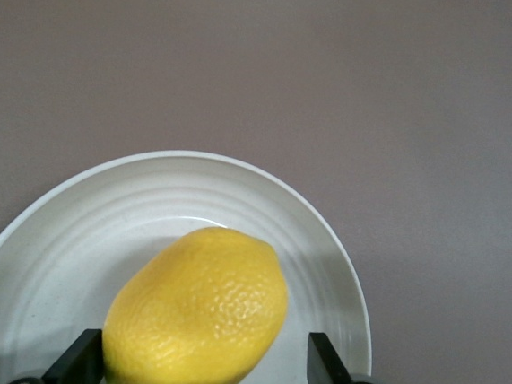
Prompt: how far is the lemon away from the gripper tips
I need it in cm. Just the number.
Response: 5.2

